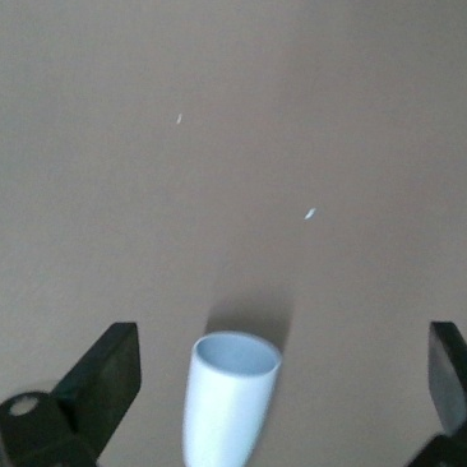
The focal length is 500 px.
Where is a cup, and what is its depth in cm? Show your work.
Location: (234, 364)
Opposite edges: (187, 396), (266, 407)
Size in pixels = sqrt((266 - 187)^2 + (407 - 396)^2) = 80 px
True size: about 7.1 cm
Depth = focal length * true size / size in pixels = 500 * 7.1 / 80 = 44.4 cm
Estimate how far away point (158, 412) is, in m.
0.464
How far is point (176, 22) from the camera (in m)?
0.458
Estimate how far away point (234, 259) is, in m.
0.478
